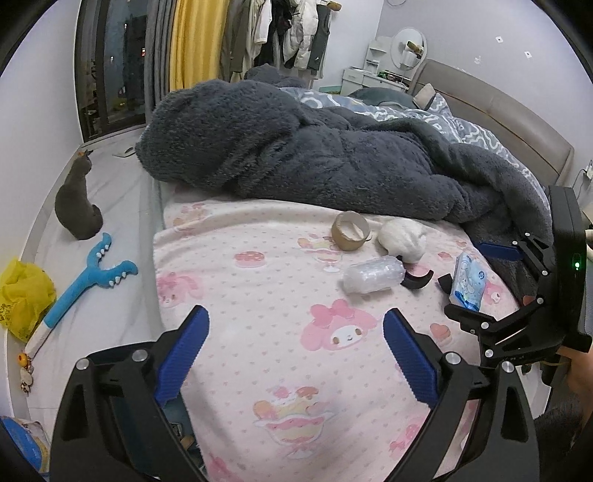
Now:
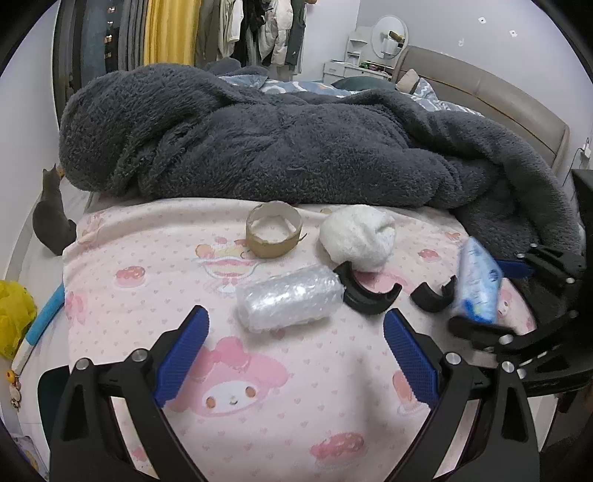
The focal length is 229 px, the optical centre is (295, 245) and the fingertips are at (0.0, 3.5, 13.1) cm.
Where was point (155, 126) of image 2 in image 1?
[260, 139]
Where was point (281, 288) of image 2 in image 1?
[377, 267]
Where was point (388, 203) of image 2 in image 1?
[417, 217]
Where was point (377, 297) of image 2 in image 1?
[417, 279]
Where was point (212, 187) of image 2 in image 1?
[300, 195]
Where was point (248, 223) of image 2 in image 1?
[336, 225]
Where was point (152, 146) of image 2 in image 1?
[254, 155]
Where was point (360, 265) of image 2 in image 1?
[407, 258]
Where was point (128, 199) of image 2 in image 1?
[216, 194]
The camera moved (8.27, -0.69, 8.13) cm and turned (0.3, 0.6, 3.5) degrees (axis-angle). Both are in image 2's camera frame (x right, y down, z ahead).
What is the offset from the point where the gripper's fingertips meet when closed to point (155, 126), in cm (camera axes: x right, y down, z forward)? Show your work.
In image 1: (260, 139)
Lens distortion: too large to triangulate
Depth by eye ≈ 16.5 cm
Right of the camera ≈ -13.3 cm
Down from the camera ≈ -11.4 cm
From the fingertips = (right, down, depth) - fingertips = (-13.3, -11.4, 16.5) - (0.0, 3.5, 13.1) = (-13.3, -14.9, 3.4) cm
Would closing now pinch that exact spot? no
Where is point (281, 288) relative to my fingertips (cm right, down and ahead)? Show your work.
In image 1: (377, 267)
Lens distortion: small
Corrected for the turn = (377, 267) rotated by (-0.3, -0.6, -3.5) degrees = (376, 263)
Disparity in x = 376 - 281 = 95 px
Pixels from centre = 376 - 295 = 81 px
Depth = (focal length · move right - pixels from centre · move ahead) / disparity = (229 · 8.27 - 81 · 8.13) / 95 = (1893.83 - 658.53) / 95 = 1235.3 / 95 = 13.0 cm
Right of the camera = (x - centre x) · depth / focal length = (281 - 295) · 13.0 / 229 = -0.8 cm
Down from the camera = (y - centre y) · depth / focal length = (288 - 245) · 13.0 / 229 = 2.4 cm
From the fingertips = (right, down, depth) - fingertips = (-0.8, 2.4, 13.0) - (0.0, 3.5, 13.1) = (-0.8, -1.1, -0.1) cm
Would closing now pinch that exact spot? maybe
